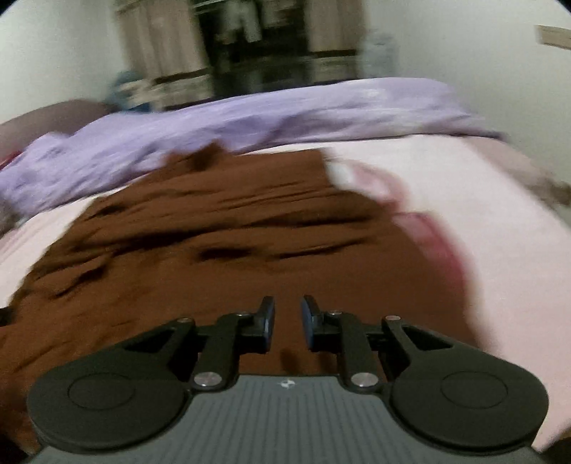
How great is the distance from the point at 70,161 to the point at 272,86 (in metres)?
2.955

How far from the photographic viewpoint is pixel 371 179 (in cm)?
40.3

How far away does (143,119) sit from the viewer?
4.674 feet

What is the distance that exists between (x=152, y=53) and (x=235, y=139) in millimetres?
2193

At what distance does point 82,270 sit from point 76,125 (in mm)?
1861

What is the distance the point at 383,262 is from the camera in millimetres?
221

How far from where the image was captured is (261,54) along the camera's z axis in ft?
8.515

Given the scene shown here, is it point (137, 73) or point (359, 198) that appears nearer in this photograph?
point (359, 198)

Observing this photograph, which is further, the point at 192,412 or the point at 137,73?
the point at 137,73

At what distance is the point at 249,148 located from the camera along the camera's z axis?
0.596 m

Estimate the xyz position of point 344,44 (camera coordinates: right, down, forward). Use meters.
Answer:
(0.504, -1.813, 1.943)

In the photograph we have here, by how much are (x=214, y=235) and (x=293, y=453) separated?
0.824ft

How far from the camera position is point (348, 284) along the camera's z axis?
0.206m

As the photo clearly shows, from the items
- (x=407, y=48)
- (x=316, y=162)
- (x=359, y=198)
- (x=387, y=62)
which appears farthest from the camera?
(x=387, y=62)

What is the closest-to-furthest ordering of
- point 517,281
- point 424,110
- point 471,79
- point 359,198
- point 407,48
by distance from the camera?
point 517,281 < point 359,198 < point 424,110 < point 471,79 < point 407,48

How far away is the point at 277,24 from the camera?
7.409 feet

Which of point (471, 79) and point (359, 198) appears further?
point (471, 79)

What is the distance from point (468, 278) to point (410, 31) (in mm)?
2117

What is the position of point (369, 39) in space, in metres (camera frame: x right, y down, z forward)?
(0.714, -1.808, 1.813)

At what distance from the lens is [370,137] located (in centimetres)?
55.7

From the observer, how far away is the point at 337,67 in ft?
6.774

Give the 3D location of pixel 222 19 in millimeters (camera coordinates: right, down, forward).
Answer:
(-754, -2434, 2098)

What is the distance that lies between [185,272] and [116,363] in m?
0.194
